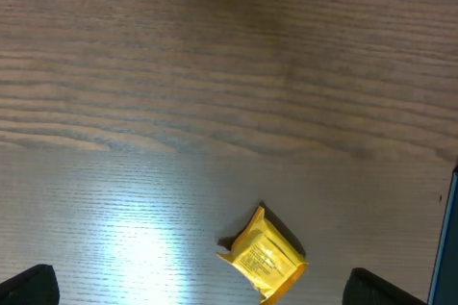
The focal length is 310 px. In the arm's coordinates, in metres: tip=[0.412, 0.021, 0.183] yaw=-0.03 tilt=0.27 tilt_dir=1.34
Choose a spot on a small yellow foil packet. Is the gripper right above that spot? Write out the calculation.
Small yellow foil packet: pixel (264, 256)
Going straight down, the gripper lands at: (185, 169)
Offset right in the image ≈ 0.068 m
Offset up in the image ≈ -0.073 m
Image right, in the arm's axes = (cos(yaw), sin(yaw)) = (cos(-0.03), sin(-0.03)) = (1.000, -0.030)
Image up, in the arm's axes = (-sin(yaw), cos(yaw)) = (0.030, 1.000)
Move = offset right × image right + offset up × image up = 0.068 × (1.000, -0.030) + (-0.073) × (0.030, 1.000) = (0.066, -0.075) m
Goal = tip + move = (0.412, 0.021) + (0.066, -0.075) = (0.478, -0.054) m
Length of the move = √(0.066² + (-0.075)²) = 0.100 m
Lined up (within 0.02 m)? 0.100 ≥ 0.02, so no
